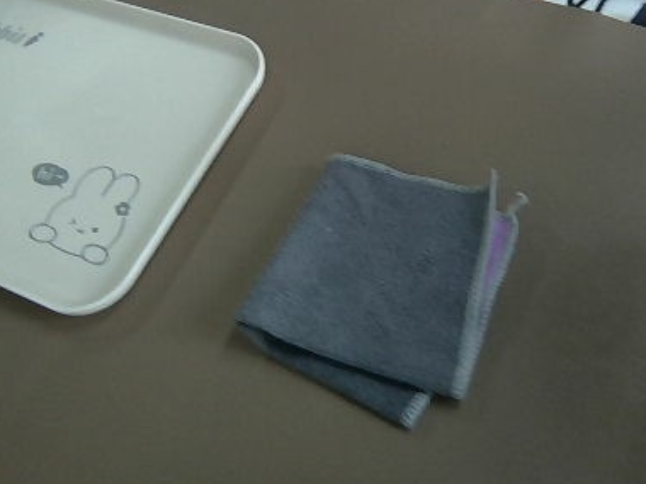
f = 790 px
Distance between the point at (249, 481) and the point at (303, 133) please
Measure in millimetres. 210 millimeters
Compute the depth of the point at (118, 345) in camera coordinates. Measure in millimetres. 457 millimeters
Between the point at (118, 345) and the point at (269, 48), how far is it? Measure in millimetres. 221 millimeters
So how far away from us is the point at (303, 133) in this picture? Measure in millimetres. 498 millimeters
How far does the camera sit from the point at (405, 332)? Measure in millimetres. 421 millimeters
